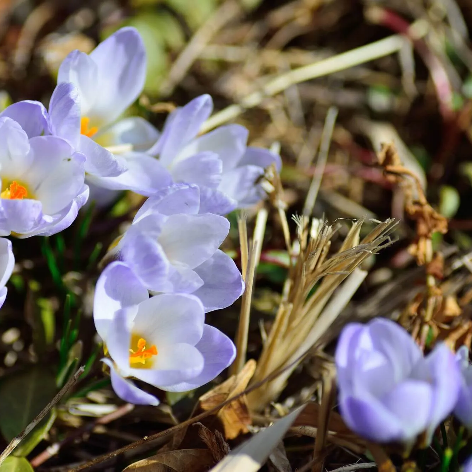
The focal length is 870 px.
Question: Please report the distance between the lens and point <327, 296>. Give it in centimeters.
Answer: 25.1 centimeters.

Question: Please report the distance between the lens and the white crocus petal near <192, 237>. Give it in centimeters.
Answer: 23.4 centimeters.

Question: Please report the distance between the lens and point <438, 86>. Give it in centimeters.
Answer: 36.8 centimeters.

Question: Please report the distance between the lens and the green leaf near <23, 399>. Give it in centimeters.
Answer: 25.2 centimeters.

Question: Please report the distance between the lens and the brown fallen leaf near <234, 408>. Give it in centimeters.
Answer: 24.5 centimeters.

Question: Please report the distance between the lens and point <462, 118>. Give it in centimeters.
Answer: 35.3 centimeters.

